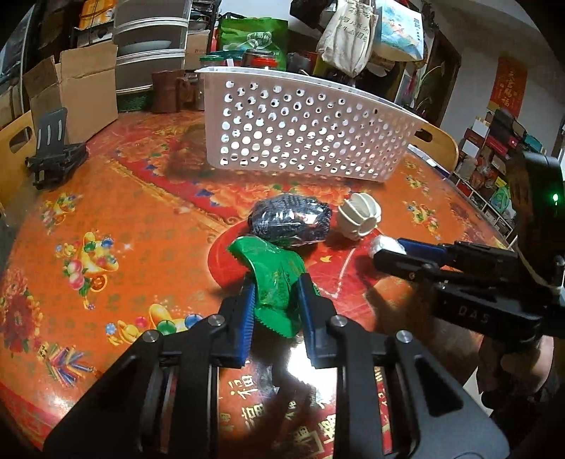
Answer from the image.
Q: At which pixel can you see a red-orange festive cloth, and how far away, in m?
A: (124, 212), 0.206 m
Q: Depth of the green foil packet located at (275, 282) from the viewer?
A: 0.116 m
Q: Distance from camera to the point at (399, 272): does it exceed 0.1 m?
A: Yes
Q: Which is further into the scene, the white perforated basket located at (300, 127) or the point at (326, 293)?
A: The white perforated basket located at (300, 127)
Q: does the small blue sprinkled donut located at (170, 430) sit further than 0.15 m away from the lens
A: I don't see any small blue sprinkled donut in this image.
